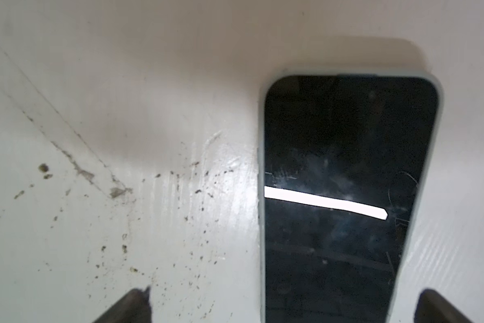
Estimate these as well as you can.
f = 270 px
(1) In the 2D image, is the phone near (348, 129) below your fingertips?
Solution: no
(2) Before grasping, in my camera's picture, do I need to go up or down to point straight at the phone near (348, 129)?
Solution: up
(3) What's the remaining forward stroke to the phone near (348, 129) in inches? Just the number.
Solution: 1.8
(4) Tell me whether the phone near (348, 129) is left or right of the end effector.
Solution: right
